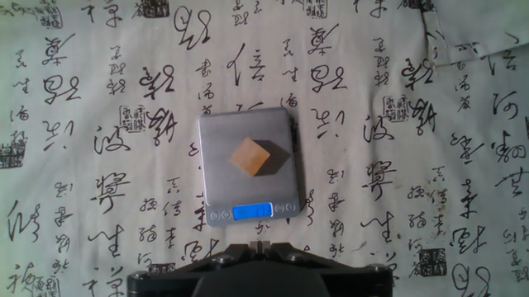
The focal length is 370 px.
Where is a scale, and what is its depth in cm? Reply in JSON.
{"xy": [216, 144], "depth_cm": 41.4}
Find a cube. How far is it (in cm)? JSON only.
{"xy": [251, 157], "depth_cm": 38.2}
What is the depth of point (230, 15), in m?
0.436
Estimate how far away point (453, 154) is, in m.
0.433
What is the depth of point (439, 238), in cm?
42.3
